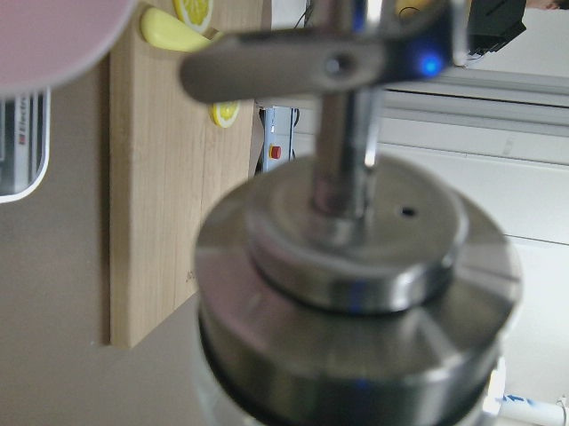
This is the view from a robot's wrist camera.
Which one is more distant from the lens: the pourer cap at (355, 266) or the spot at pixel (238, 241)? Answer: That's the spot at pixel (238, 241).
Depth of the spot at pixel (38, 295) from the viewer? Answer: 22.4 centimetres from the camera.
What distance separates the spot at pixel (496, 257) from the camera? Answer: Roughly 11.2 centimetres from the viewpoint.
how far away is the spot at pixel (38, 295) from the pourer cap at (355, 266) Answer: ~20.0 centimetres
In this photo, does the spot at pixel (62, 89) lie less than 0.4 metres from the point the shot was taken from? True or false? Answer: true
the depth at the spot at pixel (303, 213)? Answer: About 11.4 centimetres.
